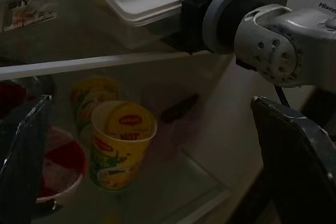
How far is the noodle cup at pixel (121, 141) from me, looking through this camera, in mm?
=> 405 millimeters.
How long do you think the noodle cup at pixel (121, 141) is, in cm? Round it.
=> 12 centimeters.
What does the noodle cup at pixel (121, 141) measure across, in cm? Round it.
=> 8 centimeters.
